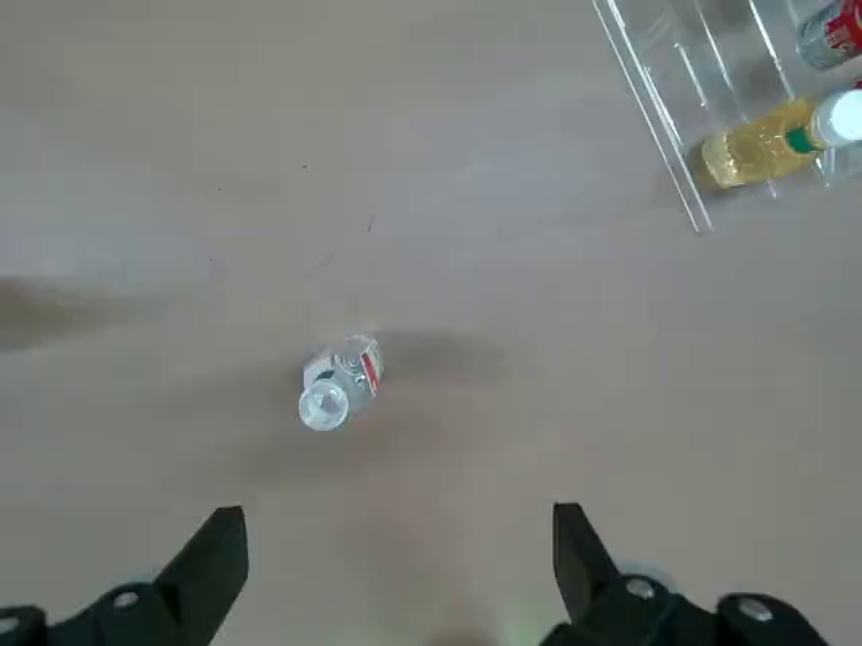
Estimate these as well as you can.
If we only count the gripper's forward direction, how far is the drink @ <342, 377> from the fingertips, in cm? 30.7
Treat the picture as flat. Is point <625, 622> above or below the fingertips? below
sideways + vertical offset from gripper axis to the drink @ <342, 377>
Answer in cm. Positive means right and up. -7.3, -2.8
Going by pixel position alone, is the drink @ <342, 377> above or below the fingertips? above
